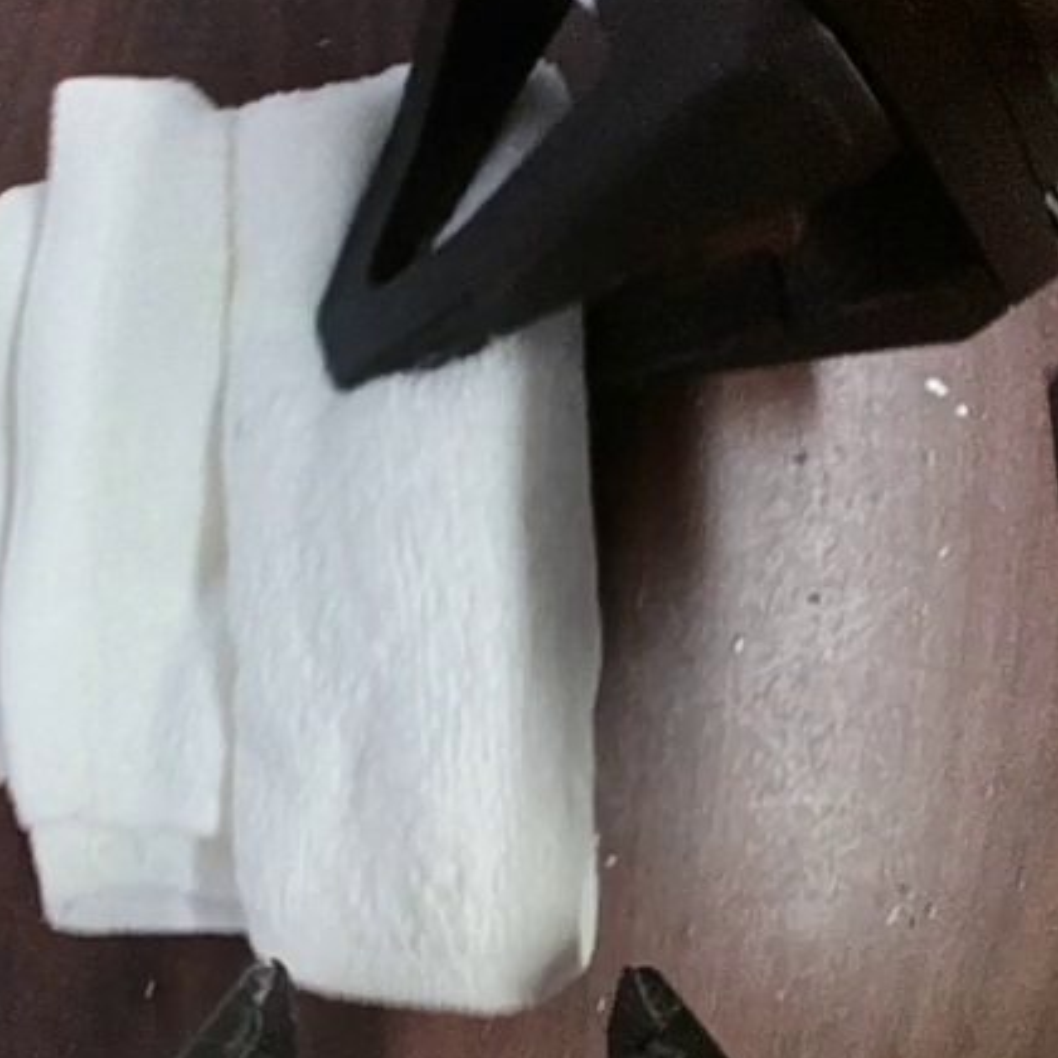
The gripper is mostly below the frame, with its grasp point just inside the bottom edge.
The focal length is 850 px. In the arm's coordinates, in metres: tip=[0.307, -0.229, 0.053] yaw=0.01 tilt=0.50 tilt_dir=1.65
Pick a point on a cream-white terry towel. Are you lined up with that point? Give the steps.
Cream-white terry towel: at (374, 595)
Spot straight below the gripper: (452, 993)
Offset right in the picture ≈ -0.010 m
Offset up in the picture ≈ 0.051 m
Picture right, in the arm's axes = (cos(yaw), sin(yaw)) = (cos(0.01), sin(0.01)) = (1.000, 0.010)
Picture up, in the arm's axes = (-sin(yaw), cos(yaw)) = (-0.010, 1.000)
Move = offset right × picture right + offset up × picture up = -0.010 × (1.000, 0.010) + 0.051 × (-0.010, 1.000) = (-0.011, 0.051) m
Goal = tip + move = (0.307, -0.229) + (-0.011, 0.051) = (0.296, -0.178) m
Length of the move = √((-0.011)² + 0.051²) = 0.052 m
Lined up (within 0.02 m)? 0.052 ≥ 0.02, so no
